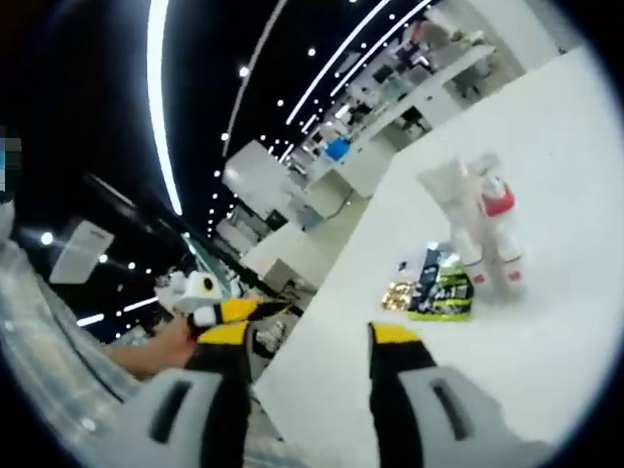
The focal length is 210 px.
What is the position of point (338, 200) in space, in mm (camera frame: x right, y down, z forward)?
(479, -617, 3812)

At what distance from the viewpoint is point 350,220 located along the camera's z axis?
300.3cm

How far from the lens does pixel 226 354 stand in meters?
0.072

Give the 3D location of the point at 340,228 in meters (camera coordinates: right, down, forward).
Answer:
(0.418, -0.082, 3.116)

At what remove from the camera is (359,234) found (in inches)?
27.46

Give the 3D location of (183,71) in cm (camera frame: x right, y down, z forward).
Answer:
(-153.9, -195.2, 160.4)

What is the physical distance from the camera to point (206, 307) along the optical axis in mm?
282

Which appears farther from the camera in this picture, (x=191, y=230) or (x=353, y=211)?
(x=353, y=211)

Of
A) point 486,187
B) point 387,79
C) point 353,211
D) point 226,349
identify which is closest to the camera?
point 226,349

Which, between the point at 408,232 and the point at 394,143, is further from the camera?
the point at 394,143

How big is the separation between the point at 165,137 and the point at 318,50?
139.56 inches

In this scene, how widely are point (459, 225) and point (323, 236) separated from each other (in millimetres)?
3285

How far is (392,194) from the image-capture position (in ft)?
2.306

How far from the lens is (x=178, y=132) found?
2.515m

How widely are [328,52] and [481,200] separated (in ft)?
16.976

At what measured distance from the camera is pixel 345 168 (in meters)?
2.835

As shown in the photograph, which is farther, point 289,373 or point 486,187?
point 289,373

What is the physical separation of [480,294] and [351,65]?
596.9cm

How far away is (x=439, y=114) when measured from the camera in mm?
1556

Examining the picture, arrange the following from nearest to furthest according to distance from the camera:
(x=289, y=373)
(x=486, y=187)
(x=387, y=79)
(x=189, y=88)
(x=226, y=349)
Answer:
1. (x=226, y=349)
2. (x=486, y=187)
3. (x=289, y=373)
4. (x=189, y=88)
5. (x=387, y=79)

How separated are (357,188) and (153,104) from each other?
278.2 cm

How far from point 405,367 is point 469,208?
0.188 m

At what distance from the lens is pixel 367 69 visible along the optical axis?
3.964 meters
